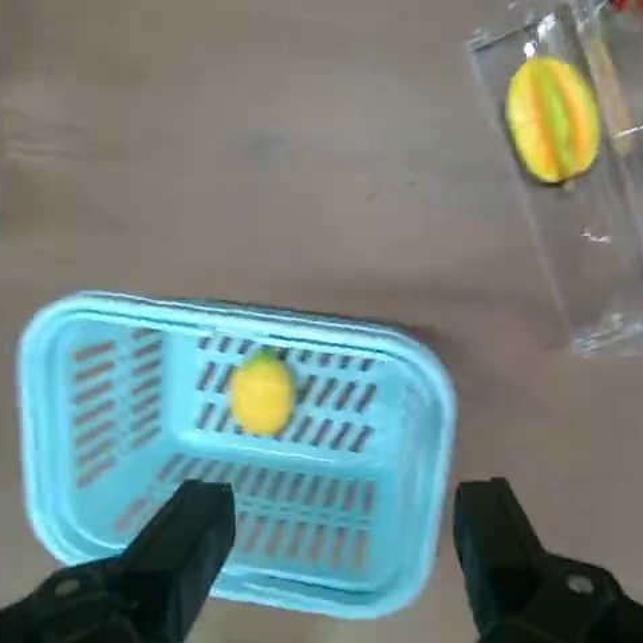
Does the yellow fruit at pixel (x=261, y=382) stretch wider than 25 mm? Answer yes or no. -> Yes.
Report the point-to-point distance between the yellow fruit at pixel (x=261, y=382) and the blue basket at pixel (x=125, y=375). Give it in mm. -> 126 mm.
